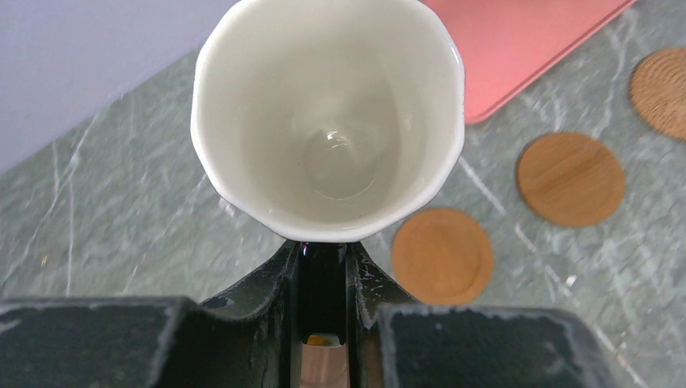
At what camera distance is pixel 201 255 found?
363 millimetres

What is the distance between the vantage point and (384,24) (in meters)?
0.116

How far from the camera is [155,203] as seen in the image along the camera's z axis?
15.29 inches

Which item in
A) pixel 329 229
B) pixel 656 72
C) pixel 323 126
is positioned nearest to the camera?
pixel 329 229

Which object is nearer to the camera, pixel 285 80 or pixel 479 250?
pixel 285 80

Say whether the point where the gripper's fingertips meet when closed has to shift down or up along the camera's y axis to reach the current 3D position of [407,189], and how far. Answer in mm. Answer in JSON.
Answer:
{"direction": "up", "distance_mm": 20}

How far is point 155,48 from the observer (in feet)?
1.376

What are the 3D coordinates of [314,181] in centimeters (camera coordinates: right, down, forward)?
(-1.3, -0.7, 16.8)

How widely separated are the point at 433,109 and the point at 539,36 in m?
0.330

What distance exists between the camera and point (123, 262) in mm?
376

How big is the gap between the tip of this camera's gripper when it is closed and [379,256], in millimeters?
192

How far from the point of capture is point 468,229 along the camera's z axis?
0.319 m

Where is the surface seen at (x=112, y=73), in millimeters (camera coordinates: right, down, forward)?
(-277, -149, 417)

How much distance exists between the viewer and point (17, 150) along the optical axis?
42.7 centimetres

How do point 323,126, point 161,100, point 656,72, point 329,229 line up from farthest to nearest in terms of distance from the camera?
point 161,100 → point 656,72 → point 323,126 → point 329,229

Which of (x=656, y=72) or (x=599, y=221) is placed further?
(x=656, y=72)

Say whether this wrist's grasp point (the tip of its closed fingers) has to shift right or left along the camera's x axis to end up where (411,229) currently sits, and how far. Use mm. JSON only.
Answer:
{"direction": "right", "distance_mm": 71}

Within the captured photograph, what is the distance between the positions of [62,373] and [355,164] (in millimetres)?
146

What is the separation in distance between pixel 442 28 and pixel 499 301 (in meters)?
0.269

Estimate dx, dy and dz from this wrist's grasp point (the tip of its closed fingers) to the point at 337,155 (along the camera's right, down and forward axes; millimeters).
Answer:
(4, -37, 20)

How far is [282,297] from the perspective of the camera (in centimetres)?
7.9

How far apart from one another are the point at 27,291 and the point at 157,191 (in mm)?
182

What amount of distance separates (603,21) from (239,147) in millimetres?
413

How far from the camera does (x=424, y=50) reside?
4.40 inches

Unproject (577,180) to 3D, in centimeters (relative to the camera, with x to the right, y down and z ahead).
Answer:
(21.4, -1.4, 31.5)

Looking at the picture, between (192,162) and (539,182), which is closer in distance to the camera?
(539,182)

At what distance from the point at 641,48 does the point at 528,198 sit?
195 mm
